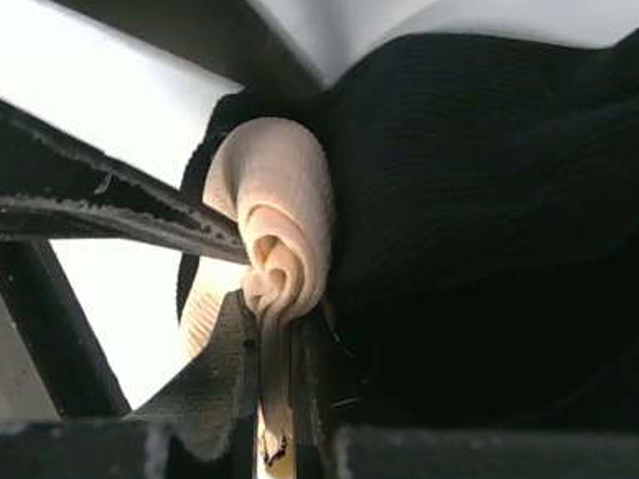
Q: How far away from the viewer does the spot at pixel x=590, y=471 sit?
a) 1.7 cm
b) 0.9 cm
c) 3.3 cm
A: c) 3.3 cm
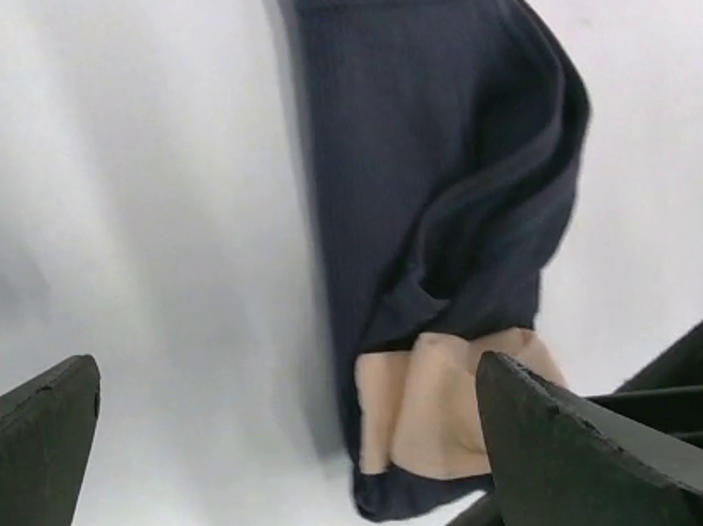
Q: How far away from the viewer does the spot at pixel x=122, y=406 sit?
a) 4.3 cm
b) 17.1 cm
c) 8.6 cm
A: b) 17.1 cm
